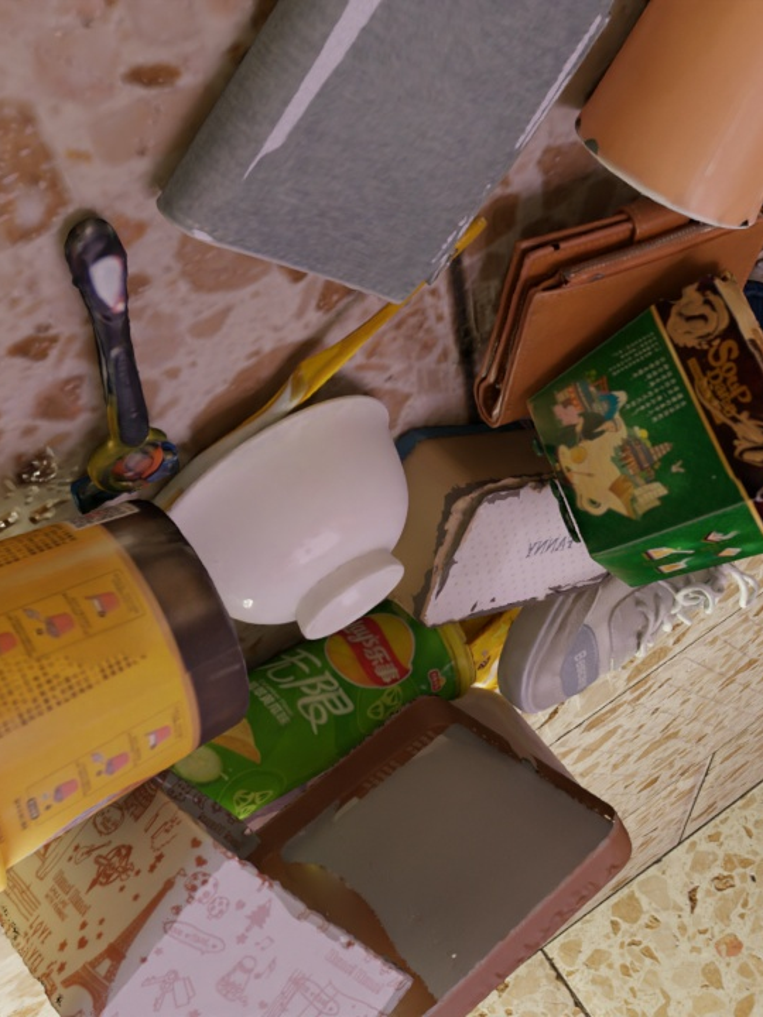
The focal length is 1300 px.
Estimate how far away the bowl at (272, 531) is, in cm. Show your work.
Edges: (184, 538), (387, 414)
Actual size ≈ 10.0 cm
Apparent size = √((387 − 184)² + (538 − 414)²) = 238 px
Distance from the camera = focal length × actual size / apparent size = 1300 × 10.0 / 238 = 54.6 cm
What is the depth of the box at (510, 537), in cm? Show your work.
Edges: (403, 569), (605, 569)
Actual size ≈ 10.4 cm
Apparent size = 605 − 403 = 202 px
Distance from the camera = focal length × actual size / apparent size = 1300 × 10.4 / 202 = 66.9 cm
